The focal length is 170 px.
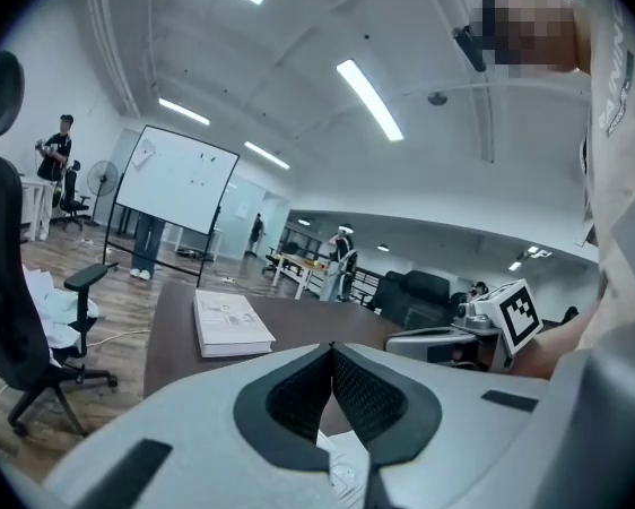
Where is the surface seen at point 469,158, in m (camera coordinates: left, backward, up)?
(-2.509, -2.040, 1.631)

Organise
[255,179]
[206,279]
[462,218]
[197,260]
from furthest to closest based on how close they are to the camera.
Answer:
1. [255,179]
2. [197,260]
3. [206,279]
4. [462,218]

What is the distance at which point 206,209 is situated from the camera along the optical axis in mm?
1549

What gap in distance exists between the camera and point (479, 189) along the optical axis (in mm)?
1930

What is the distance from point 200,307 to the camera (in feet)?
1.327

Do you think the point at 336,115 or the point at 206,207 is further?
the point at 336,115

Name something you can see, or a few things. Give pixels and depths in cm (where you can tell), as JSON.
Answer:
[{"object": "whiteboard", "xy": [179, 190], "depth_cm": 141.2}, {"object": "pack", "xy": [344, 468]}]

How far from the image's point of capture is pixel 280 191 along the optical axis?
5140mm

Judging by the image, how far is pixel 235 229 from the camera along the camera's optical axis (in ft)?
15.253

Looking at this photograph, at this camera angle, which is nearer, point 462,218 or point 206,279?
point 462,218

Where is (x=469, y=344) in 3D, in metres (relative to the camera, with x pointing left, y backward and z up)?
(-0.170, -0.137, -0.101)

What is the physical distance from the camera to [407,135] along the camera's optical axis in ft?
8.319

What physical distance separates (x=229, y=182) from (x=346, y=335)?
5028 millimetres

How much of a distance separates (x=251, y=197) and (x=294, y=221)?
149.0cm

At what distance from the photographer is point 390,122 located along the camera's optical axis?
168.2 centimetres

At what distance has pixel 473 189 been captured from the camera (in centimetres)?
199.9

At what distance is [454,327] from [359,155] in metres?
4.410

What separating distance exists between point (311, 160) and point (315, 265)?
3307mm
